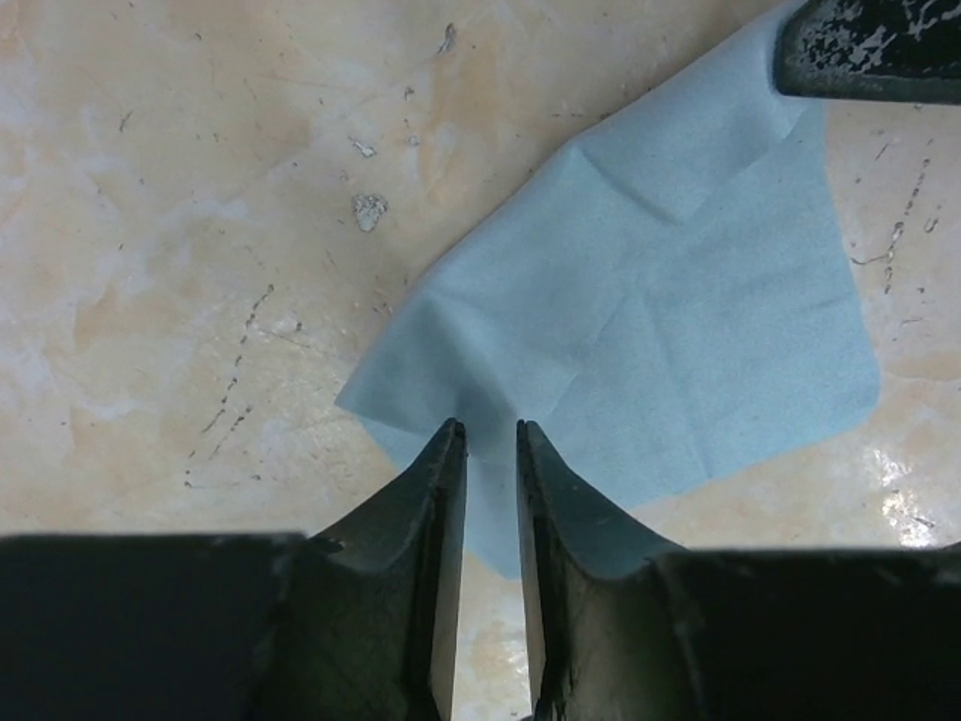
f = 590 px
<question>Tell me if the light blue cloth located at (655,307) is further right than the fingers. Answer in JSON.</question>
<answer>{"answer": true}</answer>
<question>How far forward along the gripper's pointing direction does the light blue cloth located at (655,307) sit relative to the gripper's fingertips (cm)? Answer in JSON.</question>
<answer>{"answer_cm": 2.6}</answer>
